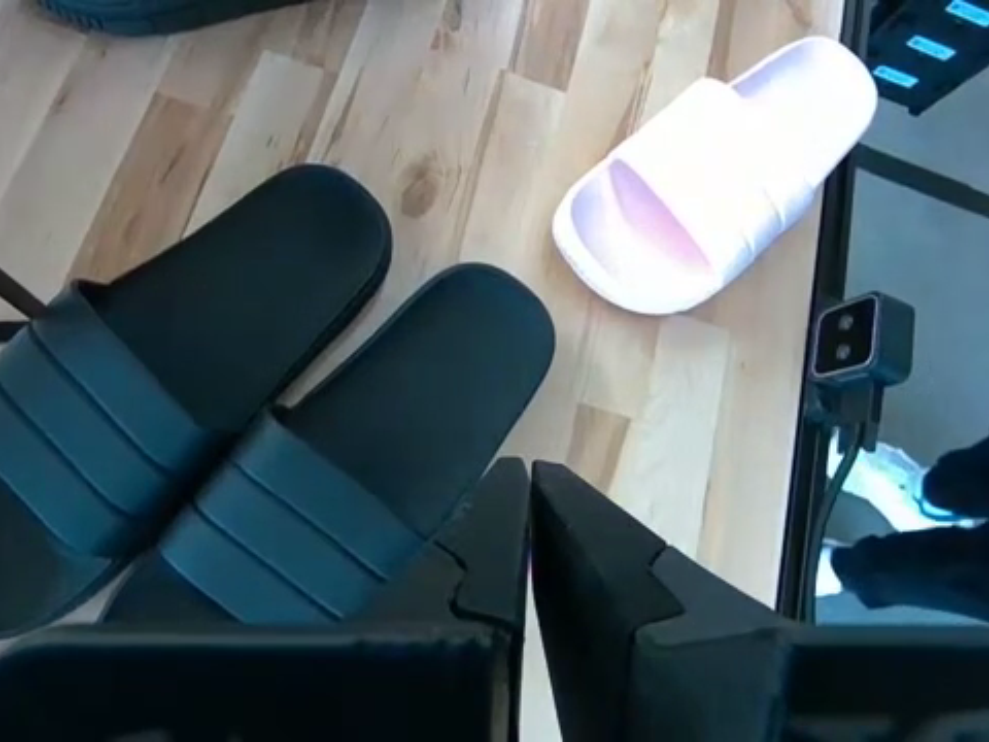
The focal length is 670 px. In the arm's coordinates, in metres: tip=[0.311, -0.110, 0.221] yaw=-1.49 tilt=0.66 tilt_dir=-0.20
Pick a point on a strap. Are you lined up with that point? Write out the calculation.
Strap: at (316, 534)
Going straight down, the gripper lands at: (403, 544)
Error right in the picture: about -0.041 m
Error up in the picture: about 0.001 m
Picture right, in the arm's axes = (cos(yaw), sin(yaw)) = (cos(-1.49), sin(-1.49)) = (0.081, -0.997)
Picture up, in the arm's axes = (-sin(yaw), cos(yaw)) = (0.997, 0.081)
Move = error right * picture right + error up * picture up = -0.041 * (0.081, -0.997) + 0.001 * (0.997, 0.081) = (-0.002, 0.041) m
Target = tip + move = (0.311, -0.110) + (-0.002, 0.041) = (0.309, -0.069) m
Length of the move = sqrt((-0.002)^2 + 0.041^2) = 0.041 m
Lined up (within 0.02 m)? 0.041 >= 0.02, so no
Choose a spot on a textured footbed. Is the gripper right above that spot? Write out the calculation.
Textured footbed: at (229, 310)
Going straight down, the gripper lands at: (403, 544)
Error right in the picture: about -0.086 m
Error up in the picture: about 0.102 m
Picture right, in the arm's axes = (cos(yaw), sin(yaw)) = (cos(-1.49), sin(-1.49)) = (0.081, -0.997)
Picture up, in the arm's axes = (-sin(yaw), cos(yaw)) = (0.997, 0.081)
Move = error right * picture right + error up * picture up = -0.086 * (0.081, -0.997) + 0.102 * (0.997, 0.081) = (0.095, 0.094) m
Target = tip + move = (0.311, -0.110) + (0.095, 0.094) = (0.406, -0.016) m
Length of the move = sqrt(0.095^2 + 0.094^2) = 0.134 m
Lined up (within 0.02 m)? 0.134 >= 0.02, so no
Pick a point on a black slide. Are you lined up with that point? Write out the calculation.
Black slide: at (87, 433)
Going straight down, the gripper lands at: (403, 544)
Error right in the picture: about -0.130 m
Error up in the picture: about 0.039 m
Picture right, in the arm's axes = (cos(yaw), sin(yaw)) = (cos(-1.49), sin(-1.49)) = (0.081, -0.997)
Picture up, in the arm's axes = (-sin(yaw), cos(yaw)) = (0.997, 0.081)
Move = error right * picture right + error up * picture up = -0.130 * (0.081, -0.997) + 0.039 * (0.997, 0.081) = (0.028, 0.133) m
Target = tip + move = (0.311, -0.110) + (0.028, 0.133) = (0.339, 0.023) m
Length of the move = sqrt(0.028^2 + 0.133^2) = 0.136 m
Lined up (within 0.02 m)? 0.136 >= 0.02, so no
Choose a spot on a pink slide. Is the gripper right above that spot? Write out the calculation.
Pink slide: at (705, 184)
Going straight down, the gripper lands at: (403, 544)
Error right in the picture: about 0.148 m
Error up in the picture: about 0.182 m
Picture right, in the arm's axes = (cos(yaw), sin(yaw)) = (cos(-1.49), sin(-1.49)) = (0.081, -0.997)
Picture up, in the arm's axes = (-sin(yaw), cos(yaw)) = (0.997, 0.081)
Move = error right * picture right + error up * picture up = 0.148 * (0.081, -0.997) + 0.182 * (0.997, 0.081) = (0.193, -0.133) m
Target = tip + move = (0.311, -0.110) + (0.193, -0.133) = (0.504, -0.243) m
Length of the move = sqrt(0.193^2 + (-0.133)^2) = 0.234 m
Lined up (within 0.02 m)? 0.234 >= 0.02, so no
